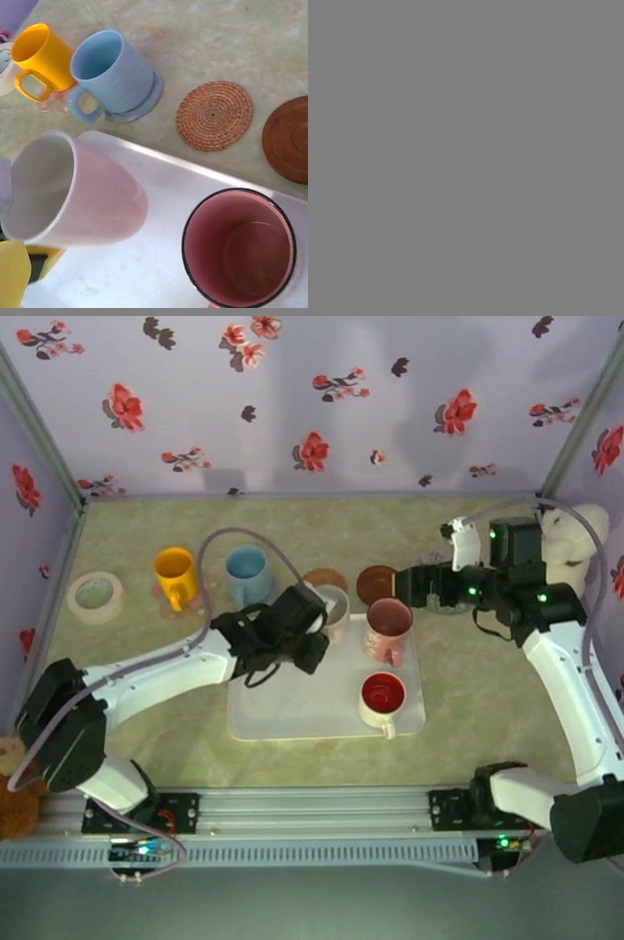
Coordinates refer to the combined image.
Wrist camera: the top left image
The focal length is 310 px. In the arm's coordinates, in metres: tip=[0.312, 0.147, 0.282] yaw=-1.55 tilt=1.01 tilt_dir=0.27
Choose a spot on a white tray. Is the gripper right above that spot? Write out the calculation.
White tray: pixel (144, 277)
Where the gripper would land: (276, 289)
Offset right in the image ≈ -0.151 m
Offset up in the image ≈ 0.019 m
Image right, in the arm's axes = (cos(yaw), sin(yaw)) = (cos(-1.55), sin(-1.55)) = (0.021, -1.000)
Image up, in the arm's axes = (-sin(yaw), cos(yaw)) = (1.000, 0.021)
Move = offset right * image right + offset up * image up = -0.151 * (0.021, -1.000) + 0.019 * (1.000, 0.021) = (0.016, 0.151) m
New position = tip + move = (0.312, 0.147) + (0.016, 0.151) = (0.328, 0.298) m
Distance to move = sqrt(0.016^2 + 0.151^2) = 0.152 m
Lined up (within 0.02 m)? 0.152 >= 0.02, so no
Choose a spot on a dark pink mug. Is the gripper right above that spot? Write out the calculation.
Dark pink mug: pixel (238, 249)
Where the gripper would land: (276, 289)
Offset right in the image ≈ -0.033 m
Offset up in the image ≈ 0.041 m
Image right, in the arm's axes = (cos(yaw), sin(yaw)) = (cos(-1.55), sin(-1.55)) = (0.021, -1.000)
Image up, in the arm's axes = (-sin(yaw), cos(yaw)) = (1.000, 0.021)
Move = offset right * image right + offset up * image up = -0.033 * (0.021, -1.000) + 0.041 * (1.000, 0.021) = (0.040, 0.034) m
New position = tip + move = (0.312, 0.147) + (0.040, 0.034) = (0.352, 0.181) m
Distance to move = sqrt(0.040^2 + 0.034^2) = 0.052 m
Lined up (within 0.02 m)? 0.052 >= 0.02, so no
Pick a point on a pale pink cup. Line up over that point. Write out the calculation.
Pale pink cup: pixel (77, 194)
Where the gripper would land: (276, 289)
Offset right in the image ≈ -0.095 m
Offset up in the image ≈ 0.051 m
Image right, in the arm's axes = (cos(yaw), sin(yaw)) = (cos(-1.55), sin(-1.55)) = (0.021, -1.000)
Image up, in the arm's axes = (-sin(yaw), cos(yaw)) = (1.000, 0.021)
Move = offset right * image right + offset up * image up = -0.095 * (0.021, -1.000) + 0.051 * (1.000, 0.021) = (0.049, 0.096) m
New position = tip + move = (0.312, 0.147) + (0.049, 0.096) = (0.361, 0.243) m
Distance to move = sqrt(0.049^2 + 0.096^2) = 0.108 m
Lined up before the move (within 0.02 m)? 0.108 >= 0.02, so no
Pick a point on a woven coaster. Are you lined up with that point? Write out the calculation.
Woven coaster: pixel (215, 116)
Where the gripper would land: (276, 289)
Offset right in the image ≈ -0.044 m
Offset up in the image ≈ 0.214 m
Image right, in the arm's axes = (cos(yaw), sin(yaw)) = (cos(-1.55), sin(-1.55)) = (0.021, -1.000)
Image up, in the arm's axes = (-sin(yaw), cos(yaw)) = (1.000, 0.021)
Move = offset right * image right + offset up * image up = -0.044 * (0.021, -1.000) + 0.214 * (1.000, 0.021) = (0.213, 0.048) m
New position = tip + move = (0.312, 0.147) + (0.213, 0.048) = (0.525, 0.195) m
Distance to move = sqrt(0.213^2 + 0.048^2) = 0.218 m
Lined up (within 0.02 m)? 0.218 >= 0.02, so no
